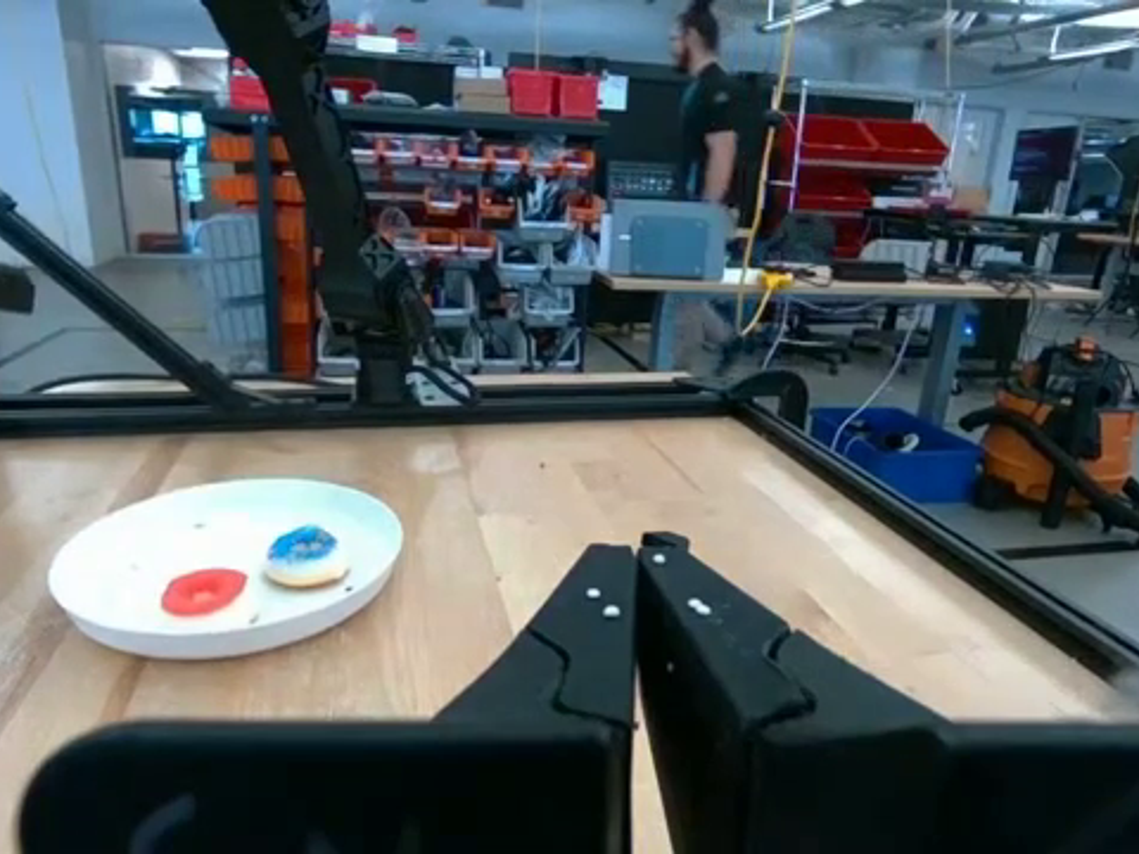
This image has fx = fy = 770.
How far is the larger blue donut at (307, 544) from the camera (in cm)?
46.7
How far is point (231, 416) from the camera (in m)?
0.711
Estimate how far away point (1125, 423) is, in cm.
226.6
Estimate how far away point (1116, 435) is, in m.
2.276
